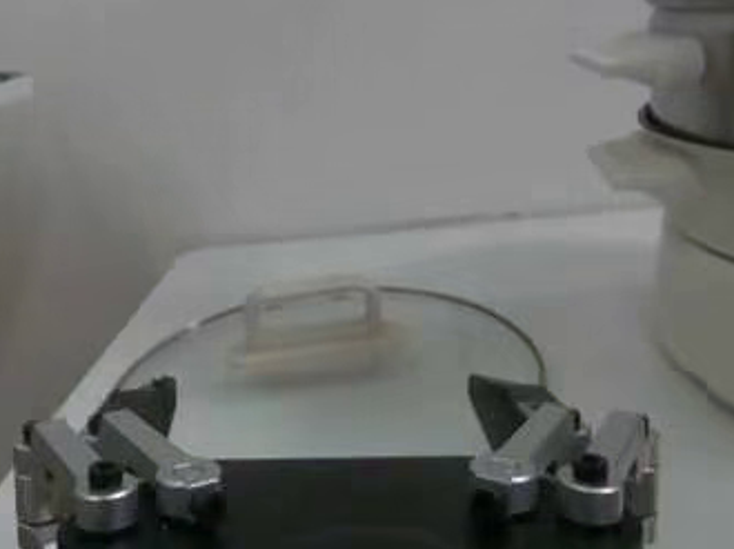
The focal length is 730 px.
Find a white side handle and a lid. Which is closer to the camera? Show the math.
White side handle: pixel (648, 58), depth ≈ 35.9 cm
Lid: pixel (328, 372), depth ≈ 49.6 cm
Comparison: 35.9 < 49.6
Closer: white side handle
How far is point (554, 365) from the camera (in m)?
0.464
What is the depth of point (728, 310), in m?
0.367
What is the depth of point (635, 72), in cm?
36.2
